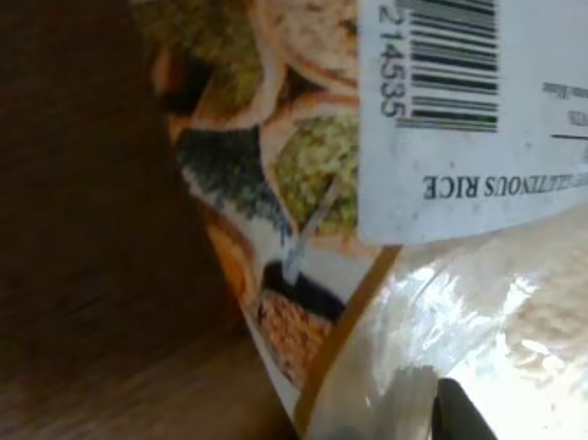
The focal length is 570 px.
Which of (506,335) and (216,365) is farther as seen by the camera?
(506,335)

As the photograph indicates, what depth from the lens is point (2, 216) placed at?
0.083 meters

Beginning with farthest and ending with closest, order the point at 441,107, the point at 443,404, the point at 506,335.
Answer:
the point at 506,335
the point at 441,107
the point at 443,404

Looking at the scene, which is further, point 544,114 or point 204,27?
point 544,114

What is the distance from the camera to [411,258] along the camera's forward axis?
115mm

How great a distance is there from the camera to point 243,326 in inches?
4.07

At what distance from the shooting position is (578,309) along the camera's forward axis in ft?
0.490

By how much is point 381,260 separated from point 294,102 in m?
0.035

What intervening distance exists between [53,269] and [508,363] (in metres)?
0.108

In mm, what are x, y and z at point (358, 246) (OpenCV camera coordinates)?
(12, 5, 107)

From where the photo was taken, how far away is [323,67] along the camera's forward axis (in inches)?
3.79

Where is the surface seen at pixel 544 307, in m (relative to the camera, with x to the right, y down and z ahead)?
(0.067, 0.024, 0.144)

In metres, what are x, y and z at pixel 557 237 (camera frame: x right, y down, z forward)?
(0.069, 0.005, 0.141)

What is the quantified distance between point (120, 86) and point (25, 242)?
0.082ft

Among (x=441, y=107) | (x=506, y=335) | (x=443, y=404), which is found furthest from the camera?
(x=506, y=335)

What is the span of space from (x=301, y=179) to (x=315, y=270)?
0.056ft

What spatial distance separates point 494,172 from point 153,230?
7.0cm

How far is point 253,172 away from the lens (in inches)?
3.83

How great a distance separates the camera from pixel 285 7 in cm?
9.3

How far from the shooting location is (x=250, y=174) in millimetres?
97

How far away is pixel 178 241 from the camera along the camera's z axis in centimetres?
9.5

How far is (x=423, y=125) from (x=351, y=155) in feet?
0.051
